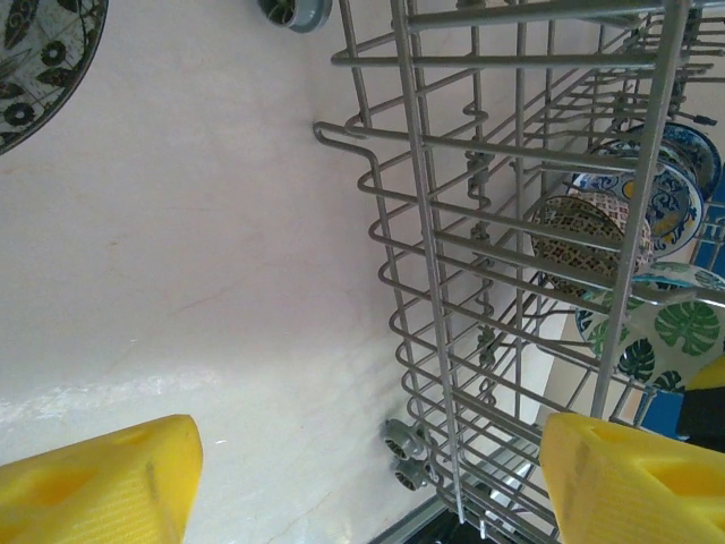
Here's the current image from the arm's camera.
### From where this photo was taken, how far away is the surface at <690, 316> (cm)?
approximately 31.9 cm

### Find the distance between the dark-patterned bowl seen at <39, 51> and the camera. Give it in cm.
approximately 11.2 cm

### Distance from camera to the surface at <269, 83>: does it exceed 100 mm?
yes

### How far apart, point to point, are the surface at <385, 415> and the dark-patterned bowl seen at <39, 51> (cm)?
approximately 33.0 cm

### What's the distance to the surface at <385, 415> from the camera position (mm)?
approximately 372 mm

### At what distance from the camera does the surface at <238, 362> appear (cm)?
approximately 24.2 cm

